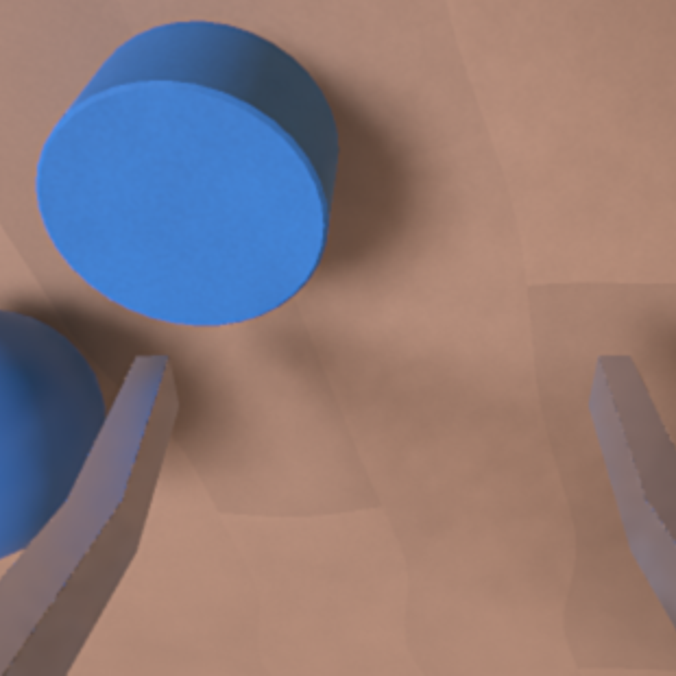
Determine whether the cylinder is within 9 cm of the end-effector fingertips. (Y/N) Y
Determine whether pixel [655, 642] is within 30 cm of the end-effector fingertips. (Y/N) Y
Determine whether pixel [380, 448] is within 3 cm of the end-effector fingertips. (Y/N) N
